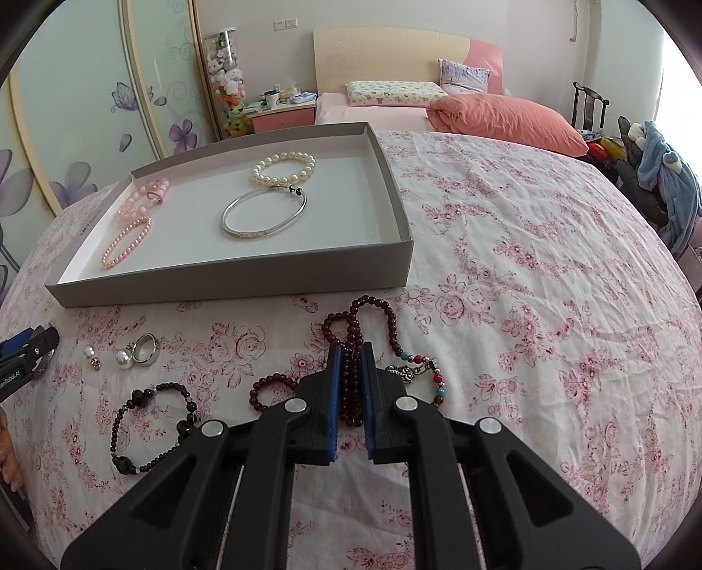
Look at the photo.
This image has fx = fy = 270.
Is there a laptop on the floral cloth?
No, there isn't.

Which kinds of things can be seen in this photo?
There are bracelets, a ring, pearl jewellery, a string of dark red beads, a shallow box, a floral cloth, a bed with pillows, a chair and a gripper.

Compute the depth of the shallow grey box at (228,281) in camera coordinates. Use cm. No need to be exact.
14cm

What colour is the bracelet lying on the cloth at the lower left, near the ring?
The bracelet is black.

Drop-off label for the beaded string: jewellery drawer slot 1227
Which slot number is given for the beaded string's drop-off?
Slot 1227

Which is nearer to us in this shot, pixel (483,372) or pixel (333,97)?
pixel (483,372)

